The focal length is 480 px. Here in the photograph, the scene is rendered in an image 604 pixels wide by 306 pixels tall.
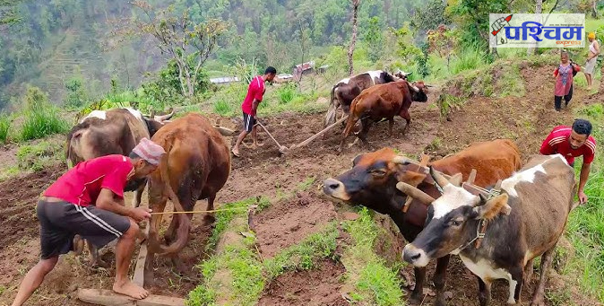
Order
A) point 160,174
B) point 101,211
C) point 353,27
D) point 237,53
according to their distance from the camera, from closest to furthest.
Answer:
point 101,211 → point 160,174 → point 353,27 → point 237,53

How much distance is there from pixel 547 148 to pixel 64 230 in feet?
18.7

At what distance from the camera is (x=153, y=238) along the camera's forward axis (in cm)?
529

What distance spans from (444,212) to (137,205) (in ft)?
15.8

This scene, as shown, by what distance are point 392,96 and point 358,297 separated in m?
6.20

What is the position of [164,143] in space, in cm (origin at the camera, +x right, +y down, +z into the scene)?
(-160, -11, 560)

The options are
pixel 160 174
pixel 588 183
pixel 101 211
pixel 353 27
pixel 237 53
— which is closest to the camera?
pixel 101 211

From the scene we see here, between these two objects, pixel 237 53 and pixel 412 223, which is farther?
pixel 237 53

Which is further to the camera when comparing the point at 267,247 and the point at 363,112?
the point at 363,112

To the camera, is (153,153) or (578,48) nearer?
(153,153)

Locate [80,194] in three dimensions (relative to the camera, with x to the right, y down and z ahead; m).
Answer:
(-2.10, 0.39, 4.54)

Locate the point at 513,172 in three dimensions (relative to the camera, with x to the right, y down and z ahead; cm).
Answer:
(260, 24, 592)

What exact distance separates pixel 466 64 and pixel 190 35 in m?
10.6

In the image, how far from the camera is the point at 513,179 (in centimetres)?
511

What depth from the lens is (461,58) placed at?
16.2 m

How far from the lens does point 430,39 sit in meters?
22.1

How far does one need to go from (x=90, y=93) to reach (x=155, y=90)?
25.3 metres

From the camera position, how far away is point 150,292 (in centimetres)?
512

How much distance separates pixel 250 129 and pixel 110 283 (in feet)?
15.6

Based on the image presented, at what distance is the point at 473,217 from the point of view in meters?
4.09

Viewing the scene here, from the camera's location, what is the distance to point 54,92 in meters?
59.3

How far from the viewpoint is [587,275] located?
263 inches

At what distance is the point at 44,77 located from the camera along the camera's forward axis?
197 feet
